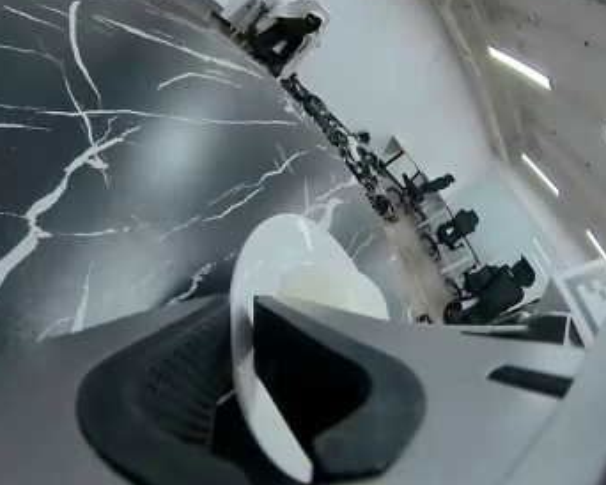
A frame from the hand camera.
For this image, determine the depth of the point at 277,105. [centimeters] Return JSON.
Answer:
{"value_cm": 47}
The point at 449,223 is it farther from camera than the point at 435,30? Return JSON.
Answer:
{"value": true}
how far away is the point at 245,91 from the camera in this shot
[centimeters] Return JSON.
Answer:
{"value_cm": 38}
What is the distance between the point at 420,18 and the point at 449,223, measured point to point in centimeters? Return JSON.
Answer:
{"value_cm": 368}
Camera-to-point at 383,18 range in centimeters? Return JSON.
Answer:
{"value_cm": 338}
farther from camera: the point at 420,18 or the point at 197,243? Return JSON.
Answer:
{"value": "point at 420,18"}
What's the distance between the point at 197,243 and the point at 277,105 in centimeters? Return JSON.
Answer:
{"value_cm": 39}
